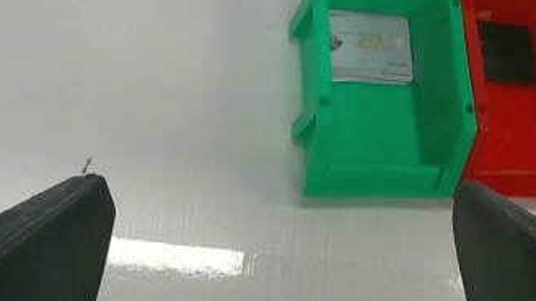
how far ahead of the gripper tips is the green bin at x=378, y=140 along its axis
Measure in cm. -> 23.5
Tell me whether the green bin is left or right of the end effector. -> right
